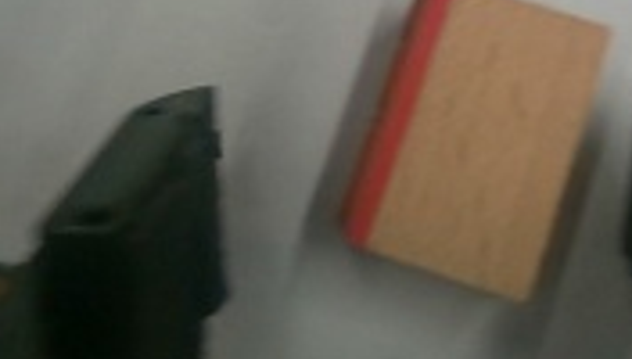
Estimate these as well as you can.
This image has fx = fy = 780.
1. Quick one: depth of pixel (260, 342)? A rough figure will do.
11 centimeters
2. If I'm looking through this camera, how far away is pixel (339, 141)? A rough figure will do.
11 centimeters
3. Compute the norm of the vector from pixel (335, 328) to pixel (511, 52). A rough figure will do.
4 centimeters
